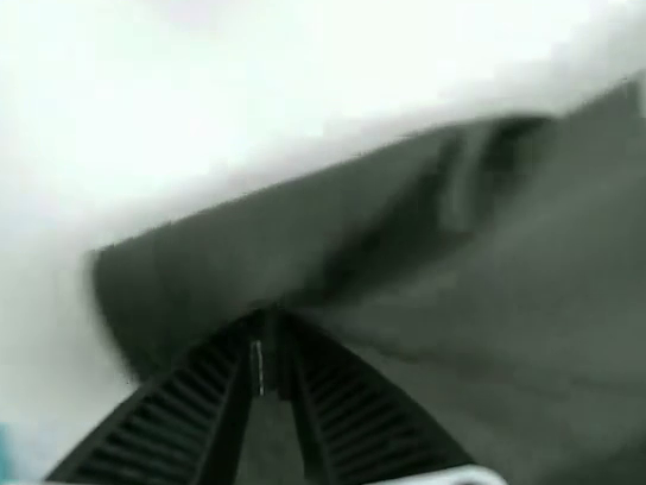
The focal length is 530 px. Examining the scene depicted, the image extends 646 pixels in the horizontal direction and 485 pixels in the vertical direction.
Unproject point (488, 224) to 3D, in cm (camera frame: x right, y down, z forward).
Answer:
(3.8, -0.4, 12.6)

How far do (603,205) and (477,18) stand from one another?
0.173ft

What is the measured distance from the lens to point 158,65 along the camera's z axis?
0.362ft

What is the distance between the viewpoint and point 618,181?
127mm

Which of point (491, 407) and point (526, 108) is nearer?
point (526, 108)

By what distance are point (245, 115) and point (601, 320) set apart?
0.098 metres

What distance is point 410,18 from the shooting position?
4.29 inches

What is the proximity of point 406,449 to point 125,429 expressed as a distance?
47mm

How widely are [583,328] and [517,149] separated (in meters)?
0.048

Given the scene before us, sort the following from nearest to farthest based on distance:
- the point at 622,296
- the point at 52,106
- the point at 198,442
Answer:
the point at 198,442, the point at 52,106, the point at 622,296

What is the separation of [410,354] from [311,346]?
0.104 feet

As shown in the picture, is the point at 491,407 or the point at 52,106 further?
the point at 491,407

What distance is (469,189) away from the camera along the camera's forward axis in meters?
0.124

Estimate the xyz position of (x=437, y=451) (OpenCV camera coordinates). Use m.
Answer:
(0.018, 0.033, 0.085)

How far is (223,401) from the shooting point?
3.84 inches

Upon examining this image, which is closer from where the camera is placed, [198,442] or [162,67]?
[198,442]

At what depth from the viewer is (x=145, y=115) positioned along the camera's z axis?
0.372ft

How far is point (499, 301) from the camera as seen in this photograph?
131 mm

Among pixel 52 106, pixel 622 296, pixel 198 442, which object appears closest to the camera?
pixel 198 442

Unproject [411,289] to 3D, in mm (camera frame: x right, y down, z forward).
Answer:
(21, 11, 130)

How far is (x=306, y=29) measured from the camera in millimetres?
109

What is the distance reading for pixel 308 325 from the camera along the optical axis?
124mm

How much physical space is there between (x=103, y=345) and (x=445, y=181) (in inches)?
3.61
